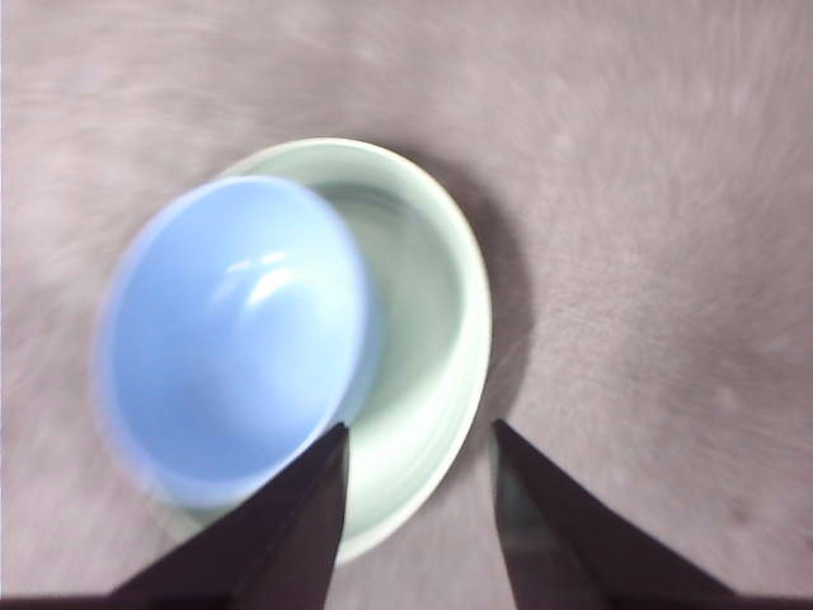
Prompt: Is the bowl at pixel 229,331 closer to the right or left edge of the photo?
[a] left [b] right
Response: a

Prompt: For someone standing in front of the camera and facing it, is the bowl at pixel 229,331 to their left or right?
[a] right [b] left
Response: a

